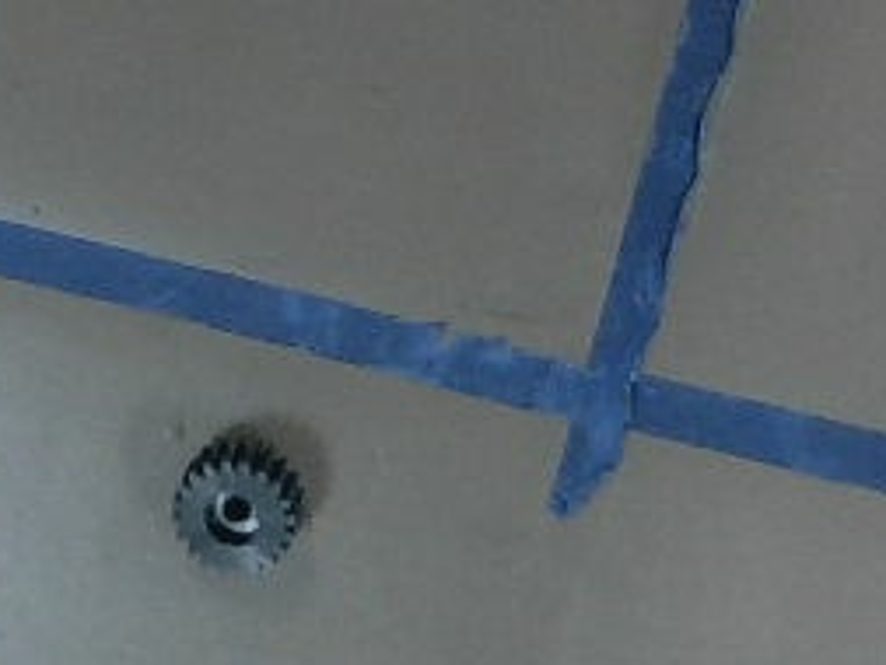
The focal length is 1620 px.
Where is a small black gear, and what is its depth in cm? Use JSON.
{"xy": [243, 498], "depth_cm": 28.2}
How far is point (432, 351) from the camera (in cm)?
27.9
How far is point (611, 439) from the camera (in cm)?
27.8
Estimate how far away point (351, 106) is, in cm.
27.5
